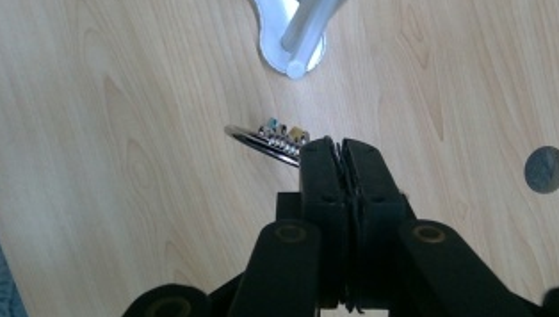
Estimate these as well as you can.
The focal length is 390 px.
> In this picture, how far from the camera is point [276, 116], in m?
0.350 metres
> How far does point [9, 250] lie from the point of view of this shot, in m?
0.345 metres
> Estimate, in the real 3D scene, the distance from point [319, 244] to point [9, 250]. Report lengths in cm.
36.9 centimetres
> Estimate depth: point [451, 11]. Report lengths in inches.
13.8 inches
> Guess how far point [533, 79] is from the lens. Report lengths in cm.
36.6 centimetres
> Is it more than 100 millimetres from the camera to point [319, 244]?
no
